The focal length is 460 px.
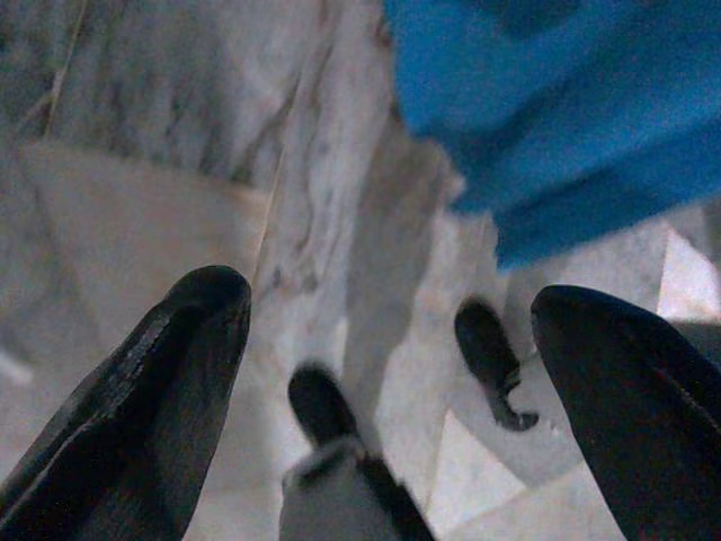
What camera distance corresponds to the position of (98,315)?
1.923 feet

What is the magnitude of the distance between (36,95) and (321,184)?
0.39 metres

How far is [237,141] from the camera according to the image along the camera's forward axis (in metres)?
0.62

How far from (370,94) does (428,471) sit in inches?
21.32

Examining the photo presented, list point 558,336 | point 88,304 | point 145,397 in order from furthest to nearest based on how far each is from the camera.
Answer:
point 88,304 > point 558,336 > point 145,397

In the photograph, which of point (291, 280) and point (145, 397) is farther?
point (291, 280)

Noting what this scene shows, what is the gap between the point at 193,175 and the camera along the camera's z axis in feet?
2.01

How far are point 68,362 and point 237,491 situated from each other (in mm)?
275

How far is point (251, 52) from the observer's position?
0.63m

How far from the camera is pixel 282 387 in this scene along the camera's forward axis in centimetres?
61.7

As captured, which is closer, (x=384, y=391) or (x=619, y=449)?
(x=619, y=449)

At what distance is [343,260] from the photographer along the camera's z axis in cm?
63.5

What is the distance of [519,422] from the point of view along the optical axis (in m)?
0.64

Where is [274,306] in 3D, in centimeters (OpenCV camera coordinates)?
(-12.1, 4.9, 62.1)

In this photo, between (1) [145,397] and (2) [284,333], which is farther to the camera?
(2) [284,333]

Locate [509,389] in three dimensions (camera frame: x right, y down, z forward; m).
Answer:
(0.199, 0.163, 0.618)

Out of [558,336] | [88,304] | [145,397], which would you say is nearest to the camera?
[145,397]

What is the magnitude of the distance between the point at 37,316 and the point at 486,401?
60.9cm

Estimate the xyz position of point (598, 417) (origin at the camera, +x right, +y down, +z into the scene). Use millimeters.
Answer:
(42, 26, 80)

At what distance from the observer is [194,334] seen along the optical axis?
2.79 inches

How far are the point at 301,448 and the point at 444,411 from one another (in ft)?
0.67

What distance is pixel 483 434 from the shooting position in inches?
25.57

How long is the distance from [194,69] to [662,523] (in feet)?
2.28
